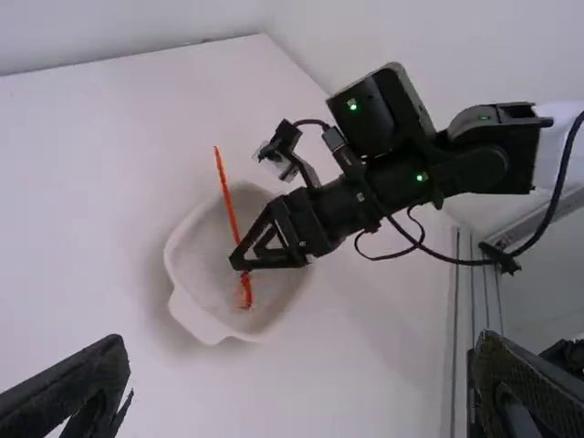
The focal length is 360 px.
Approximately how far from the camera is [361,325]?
49.2 cm

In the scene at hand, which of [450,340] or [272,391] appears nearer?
[272,391]

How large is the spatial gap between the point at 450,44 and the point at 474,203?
37.9 centimetres

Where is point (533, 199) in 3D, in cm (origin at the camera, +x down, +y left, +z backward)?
(-5.5, -55.1, -83.4)

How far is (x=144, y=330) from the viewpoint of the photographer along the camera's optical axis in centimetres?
31.7

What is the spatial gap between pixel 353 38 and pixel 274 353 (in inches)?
28.91

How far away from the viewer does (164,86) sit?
0.527 m

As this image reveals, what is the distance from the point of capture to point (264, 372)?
36.4cm

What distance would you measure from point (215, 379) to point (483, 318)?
520 millimetres

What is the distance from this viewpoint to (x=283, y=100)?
728 millimetres

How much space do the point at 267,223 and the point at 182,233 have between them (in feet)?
0.291

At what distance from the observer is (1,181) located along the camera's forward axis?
31.4 centimetres

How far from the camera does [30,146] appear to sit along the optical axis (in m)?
0.350

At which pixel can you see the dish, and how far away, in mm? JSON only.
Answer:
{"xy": [187, 306], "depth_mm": 308}

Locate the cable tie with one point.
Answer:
(231, 212)

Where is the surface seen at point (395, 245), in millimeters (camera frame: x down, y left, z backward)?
(42, -181, -674)

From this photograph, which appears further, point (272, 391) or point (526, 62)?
point (526, 62)

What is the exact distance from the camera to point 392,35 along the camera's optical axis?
0.788m

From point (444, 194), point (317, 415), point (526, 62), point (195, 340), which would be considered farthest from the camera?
point (526, 62)
